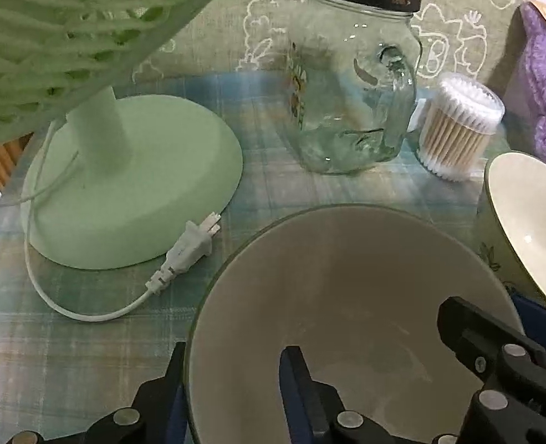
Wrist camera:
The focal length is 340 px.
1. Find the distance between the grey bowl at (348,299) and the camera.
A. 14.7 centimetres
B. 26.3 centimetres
A
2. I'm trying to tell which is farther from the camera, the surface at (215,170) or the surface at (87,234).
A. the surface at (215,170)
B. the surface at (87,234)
A
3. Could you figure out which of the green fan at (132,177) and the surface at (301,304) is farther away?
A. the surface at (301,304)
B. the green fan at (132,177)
B
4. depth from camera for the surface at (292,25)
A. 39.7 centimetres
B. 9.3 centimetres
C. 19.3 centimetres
C
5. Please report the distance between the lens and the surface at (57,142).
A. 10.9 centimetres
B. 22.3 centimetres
B
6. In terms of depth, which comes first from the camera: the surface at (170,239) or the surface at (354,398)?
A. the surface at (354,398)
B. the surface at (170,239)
A
